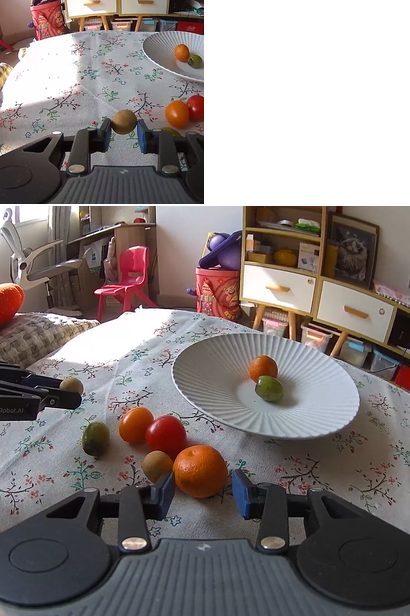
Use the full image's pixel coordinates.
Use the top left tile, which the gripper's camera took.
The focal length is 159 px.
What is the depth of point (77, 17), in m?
1.075
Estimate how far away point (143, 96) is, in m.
0.245
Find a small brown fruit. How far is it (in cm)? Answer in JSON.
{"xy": [124, 121], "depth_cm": 14.6}
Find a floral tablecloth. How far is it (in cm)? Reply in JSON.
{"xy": [77, 77], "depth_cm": 27.9}
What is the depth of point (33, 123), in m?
0.191
